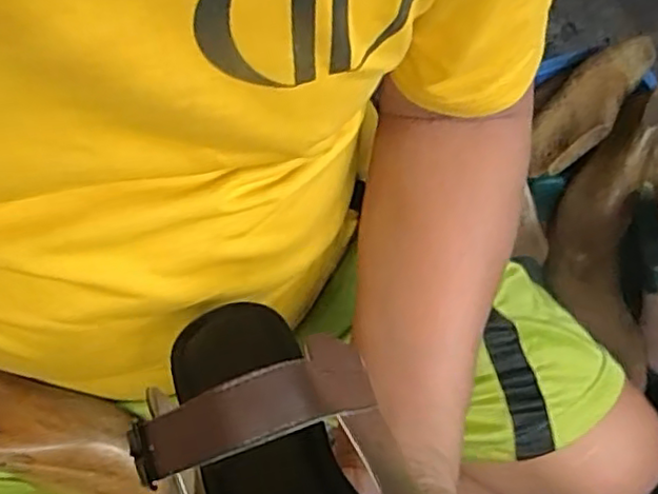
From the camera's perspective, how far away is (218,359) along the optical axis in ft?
1.028

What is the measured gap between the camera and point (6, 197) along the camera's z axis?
0.913 feet

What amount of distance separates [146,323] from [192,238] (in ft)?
0.178

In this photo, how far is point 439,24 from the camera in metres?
0.305

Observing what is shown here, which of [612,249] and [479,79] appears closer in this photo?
[479,79]

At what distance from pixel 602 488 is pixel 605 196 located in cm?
44.9

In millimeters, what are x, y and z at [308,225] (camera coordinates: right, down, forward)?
(-12, -11, 377)

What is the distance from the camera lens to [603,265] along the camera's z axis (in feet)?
2.746

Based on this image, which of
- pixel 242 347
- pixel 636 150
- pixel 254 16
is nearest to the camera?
pixel 254 16

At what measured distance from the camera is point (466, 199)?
0.370 meters

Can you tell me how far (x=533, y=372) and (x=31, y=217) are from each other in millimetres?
377

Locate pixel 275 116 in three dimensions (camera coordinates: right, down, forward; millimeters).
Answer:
(-22, -53, 276)

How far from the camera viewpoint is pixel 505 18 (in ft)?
1.045

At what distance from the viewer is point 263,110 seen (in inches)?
10.71

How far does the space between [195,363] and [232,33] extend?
152 mm

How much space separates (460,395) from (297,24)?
0.206 meters

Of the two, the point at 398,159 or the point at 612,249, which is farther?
the point at 612,249

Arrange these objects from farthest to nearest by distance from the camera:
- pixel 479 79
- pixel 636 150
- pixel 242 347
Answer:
pixel 636 150 → pixel 479 79 → pixel 242 347

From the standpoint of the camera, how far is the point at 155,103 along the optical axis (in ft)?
0.834

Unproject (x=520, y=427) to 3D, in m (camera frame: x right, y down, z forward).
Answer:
(0.147, 0.139, 0.512)

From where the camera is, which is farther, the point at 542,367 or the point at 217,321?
the point at 542,367

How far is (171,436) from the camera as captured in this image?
22.1 centimetres

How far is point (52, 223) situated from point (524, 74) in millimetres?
260
